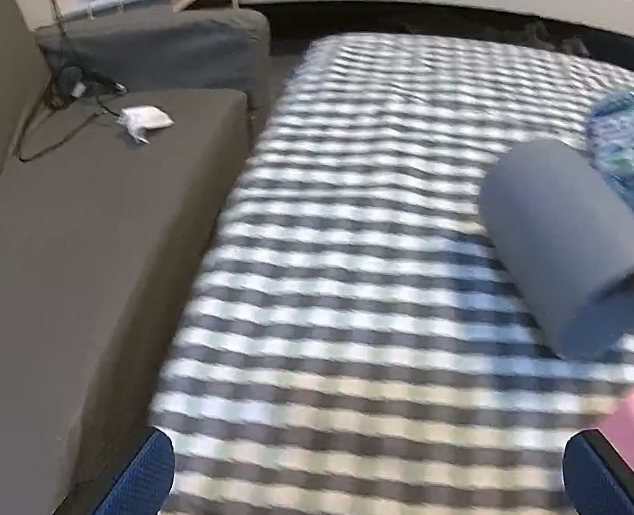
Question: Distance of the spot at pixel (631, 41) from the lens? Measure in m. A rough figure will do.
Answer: 1.64 metres

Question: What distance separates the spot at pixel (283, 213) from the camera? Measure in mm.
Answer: 289 millimetres

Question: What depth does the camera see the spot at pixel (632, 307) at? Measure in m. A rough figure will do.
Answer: 0.20 metres

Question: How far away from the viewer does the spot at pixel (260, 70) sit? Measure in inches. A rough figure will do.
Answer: 35 inches

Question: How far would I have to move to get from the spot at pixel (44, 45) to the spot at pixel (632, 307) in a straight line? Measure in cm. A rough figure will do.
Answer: 114 centimetres

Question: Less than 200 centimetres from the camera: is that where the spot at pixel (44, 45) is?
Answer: Yes

